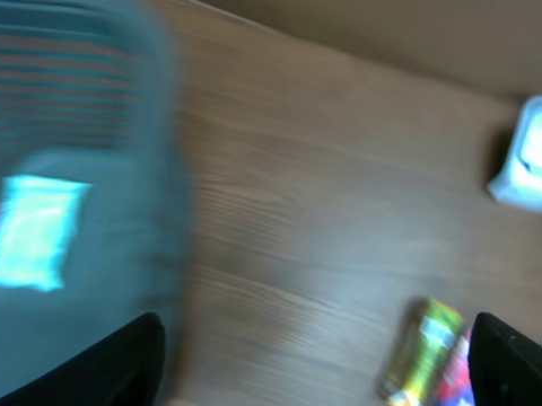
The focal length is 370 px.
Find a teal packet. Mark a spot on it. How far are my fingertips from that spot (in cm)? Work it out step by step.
Where the fingertips would meet: pixel (307, 333), depth ≈ 9.5 cm
Teal packet: pixel (34, 224), depth ≈ 44.9 cm
Forward = object depth − fingertip depth = 44.9 − 9.5 = 35.4 cm
Right of the fingertips ≈ -34.2 cm
Down from the fingertips ≈ -0.8 cm
Total distance = √(forward² + right² + down²) = √(35.4² + (-34.2)² + (-0.8)²) = 49.2 cm
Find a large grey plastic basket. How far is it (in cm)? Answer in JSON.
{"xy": [62, 80], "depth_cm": 51.0}
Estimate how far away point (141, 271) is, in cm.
45.1
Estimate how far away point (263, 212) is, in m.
0.512
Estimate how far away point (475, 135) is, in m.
0.564
